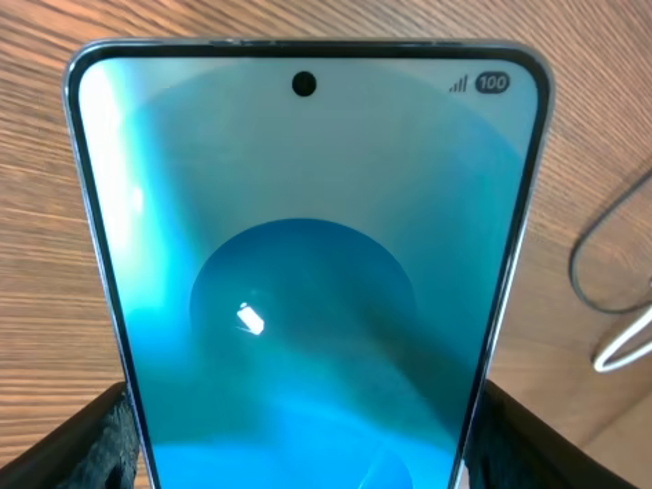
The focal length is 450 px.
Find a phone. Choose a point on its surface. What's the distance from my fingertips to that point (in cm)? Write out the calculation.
Where the fingertips would meet: pixel (298, 407), depth ≈ 9.5 cm
Phone: pixel (306, 170), depth ≈ 6.4 cm
Ahead = object depth - fingertip depth = 6.4 - 9.5 = -3.1 cm
Right of the fingertips ≈ 0.1 cm
Down from the fingertips ≈ -4.5 cm
Total distance = √(ahead² + right² + down²) = √((-3.1)² + 0.1² + (-4.5)²) = 5.5 cm
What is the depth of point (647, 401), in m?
0.734
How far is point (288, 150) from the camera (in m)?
0.063
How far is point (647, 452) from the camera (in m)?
0.722
